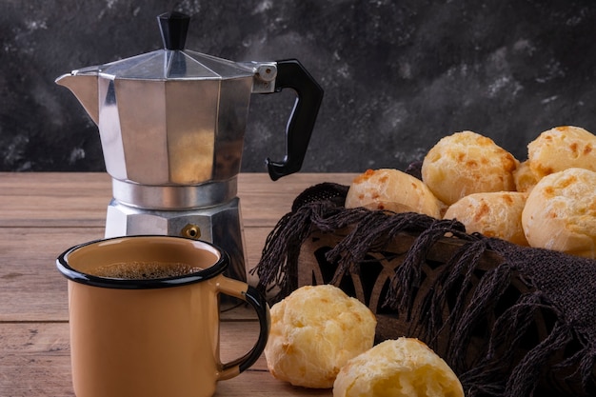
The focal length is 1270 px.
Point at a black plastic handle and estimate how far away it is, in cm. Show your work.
Location: (297, 116)
Endpoints: (288, 174), (301, 64)
Apparent span = √((301 − 288)² + (174 − 64)²) = 111 px
Real span ≈ 6.5 cm
Distance from the camera = focal length × real span ÷ apparent span = 1270 × 6.5 ÷ 111 = 74.4 cm
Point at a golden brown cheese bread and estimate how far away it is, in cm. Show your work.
Location: (317, 335)
Endpoints: (268, 368), (363, 304)
Apparent span = √((363 − 268)² + (368 − 304)²) = 115 px
Real span ≈ 5.4 cm
Distance from the camera = focal length × real span ÷ apparent span = 1270 × 5.4 ÷ 115 = 59.6 cm
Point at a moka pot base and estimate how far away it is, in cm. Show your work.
Location: (181, 215)
Endpoints: (110, 201), (242, 228)
Apparent span = √((242 − 110)² + (228 − 201)²) = 135 px
Real span ≈ 7.5 cm
Distance from the camera = focal length × real span ÷ apparent span = 1270 × 7.5 ÷ 135 = 70.6 cm
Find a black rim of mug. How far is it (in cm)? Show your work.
Location: (140, 283)
Endpoints: (58, 269), (226, 267)
Apparent span = √((226 − 58)² + (269 − 267)²) = 168 px
Real span ≈ 7.4 cm
Distance from the camera = focal length × real span ÷ apparent span = 1270 × 7.4 ÷ 168 = 55.9 cm
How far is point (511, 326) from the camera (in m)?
0.583
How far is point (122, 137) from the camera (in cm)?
69.9
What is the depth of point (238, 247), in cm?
73.3
